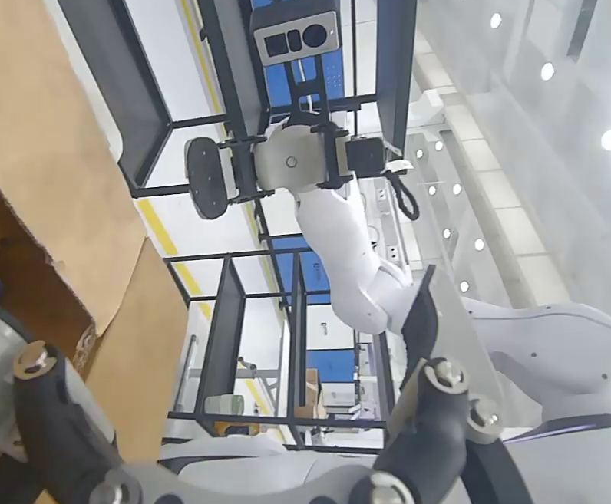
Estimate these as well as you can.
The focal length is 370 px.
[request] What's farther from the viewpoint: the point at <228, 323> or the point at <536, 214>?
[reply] The point at <536, 214>
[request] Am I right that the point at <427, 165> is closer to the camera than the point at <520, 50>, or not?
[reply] No
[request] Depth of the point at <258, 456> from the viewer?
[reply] 0.50m
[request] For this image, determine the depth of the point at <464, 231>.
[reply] 5.76m
